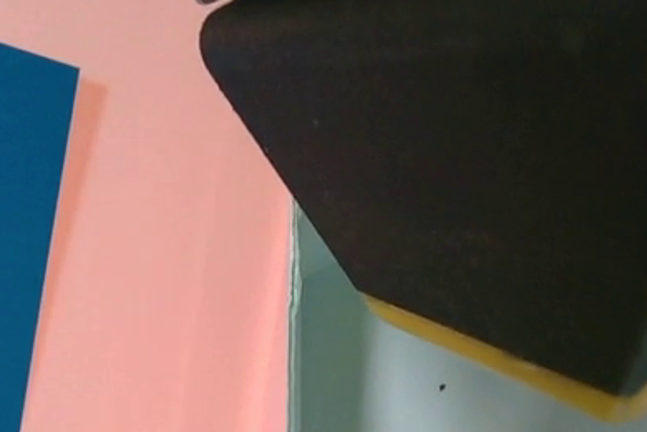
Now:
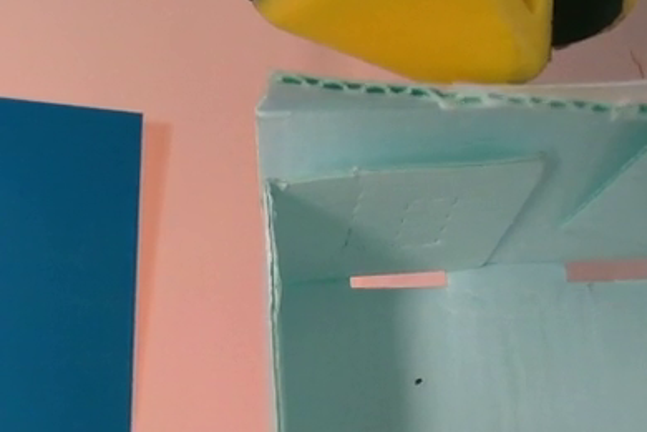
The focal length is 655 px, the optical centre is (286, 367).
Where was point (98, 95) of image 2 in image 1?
[33, 40]
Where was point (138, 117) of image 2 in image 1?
[74, 71]
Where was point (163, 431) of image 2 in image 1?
[58, 410]
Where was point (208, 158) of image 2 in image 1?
[143, 131]
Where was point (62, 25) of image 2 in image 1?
out of view
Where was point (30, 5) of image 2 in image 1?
out of view
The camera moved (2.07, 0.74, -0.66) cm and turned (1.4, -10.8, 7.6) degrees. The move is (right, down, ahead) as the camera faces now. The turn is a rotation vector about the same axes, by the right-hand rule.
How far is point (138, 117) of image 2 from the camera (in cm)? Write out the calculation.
Match in image 1: (74, 71)
Lens distortion: small
Corrected for the turn = (74, 71) rotated by (-1.4, 10.8, -7.6) degrees = (171, 124)
Parallax in x = 171 − 138 = 33 px
Pixels from centre = 171 − 286 = -115 px
Depth = (focal length × move right − pixels from centre × move ahead) ÷ parallax = (655 × 2.07 − (-115) × (-0.66)) ÷ 33 = (1355.85 − 75.9) ÷ 33 = 1279.95 ÷ 33 = 38.8 cm
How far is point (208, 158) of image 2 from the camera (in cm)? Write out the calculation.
Match in image 1: (143, 131)
Lens distortion: small
Corrected for the turn = (143, 131) rotated by (-1.4, 10.8, -7.6) degrees = (241, 167)
Parallax in x = 241 − 208 = 33 px
Pixels from centre = 241 − 286 = -45 px
Depth = (focal length × move right − pixels from centre × move ahead) ÷ parallax = (655 × 2.07 − (-45) × (-0.66)) ÷ 33 = (1355.85 − 29.7) ÷ 33 = 1326.15 ÷ 33 = 40.2 cm
